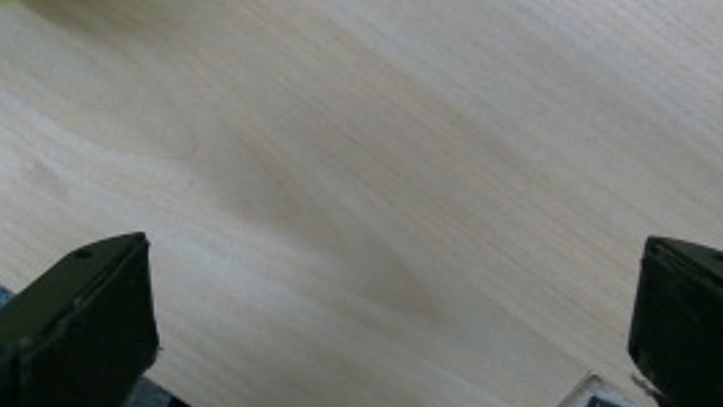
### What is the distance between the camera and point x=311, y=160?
approx. 15.5 centimetres

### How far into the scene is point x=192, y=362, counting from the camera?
approx. 16.2 centimetres

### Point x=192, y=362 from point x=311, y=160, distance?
approx. 6.6 centimetres

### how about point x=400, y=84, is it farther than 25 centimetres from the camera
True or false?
false

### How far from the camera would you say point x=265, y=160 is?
approx. 15.5 centimetres

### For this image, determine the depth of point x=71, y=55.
approx. 15.1 centimetres

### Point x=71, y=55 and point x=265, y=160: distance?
approx. 5.7 centimetres

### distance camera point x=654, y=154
approx. 15.6 centimetres

